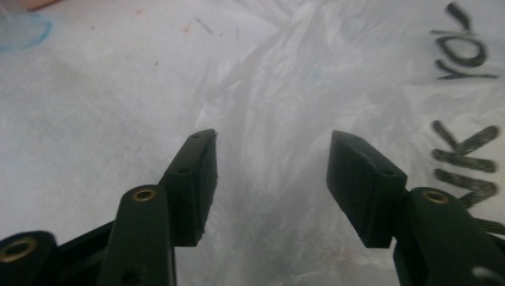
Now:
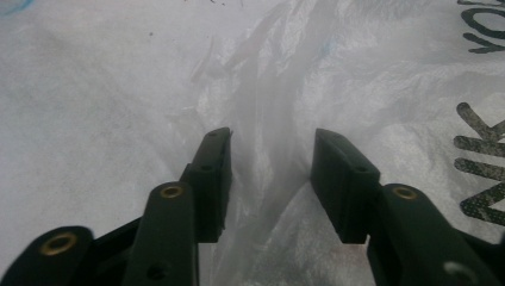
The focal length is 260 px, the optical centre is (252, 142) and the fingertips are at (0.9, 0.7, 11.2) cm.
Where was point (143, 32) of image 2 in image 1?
[149, 62]
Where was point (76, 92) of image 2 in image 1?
[90, 118]
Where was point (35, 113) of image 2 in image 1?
[53, 138]
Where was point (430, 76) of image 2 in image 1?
[409, 96]
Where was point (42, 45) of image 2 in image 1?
[58, 76]
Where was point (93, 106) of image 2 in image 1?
[106, 131]
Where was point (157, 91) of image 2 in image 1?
[164, 115]
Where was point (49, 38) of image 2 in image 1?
[64, 69]
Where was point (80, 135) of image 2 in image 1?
[95, 157]
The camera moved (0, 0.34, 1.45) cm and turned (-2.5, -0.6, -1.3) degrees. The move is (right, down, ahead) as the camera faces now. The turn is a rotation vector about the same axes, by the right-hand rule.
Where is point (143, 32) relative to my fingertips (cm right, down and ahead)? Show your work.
Match in image 1: (149, 62)
Lens distortion: small
Without the rotation = (149, 62) rotated by (2.5, 0.6, 1.3) degrees = (153, 47)
Shift in y = 47 - 32 = 15 px
Pixels from centre = 47 - 142 = -95 px
Depth = (focal length * move down - pixels from centre * move ahead) / shift = (260 * 0.34 - (-95) * 1.45) / 15 = (88.4 - (-137.75)) / 15 = 226.15 / 15 = 15.1 cm
Right of the camera = (x - centre x) * depth / focal length = (143 - 252) * 15.1 / 260 = -6.3 cm
Down from the camera = (y - centre y) * depth / focal length = (32 - 142) * 15.1 / 260 = -6.4 cm
Offset = (right, down, depth) - fingertips = (-6.3, -6.4, 15.1) - (0.9, 0.7, 11.2) = (-7.2, -7.1, 3.9) cm
Between the fingers? no
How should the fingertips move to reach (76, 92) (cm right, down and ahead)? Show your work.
Match in image 1: (90, 118)
Lens distortion: small
Without the rotation = (90, 118) rotated by (2.5, 0.6, 1.3) degrees = (94, 103)
Shift in x = 94 - 76 = 18 px
Pixels from centre = 94 - 252 = -158 px
Depth = (focal length * move right - pixels from centre * move ahead) / shift = (260 * 0 - (-158) * 1.45) / 18 = (0 - (-229.1)) / 18 = 229.1 / 18 = 12.7 cm
Right of the camera = (x - centre x) * depth / focal length = (76 - 252) * 12.7 / 260 = -8.6 cm
Down from the camera = (y - centre y) * depth / focal length = (92 - 142) * 12.7 / 260 = -2.4 cm
Offset = (right, down, depth) - fingertips = (-8.6, -2.4, 12.7) - (0.9, 0.7, 11.2) = (-9.5, -3.1, 1.5) cm
Between the fingers? no
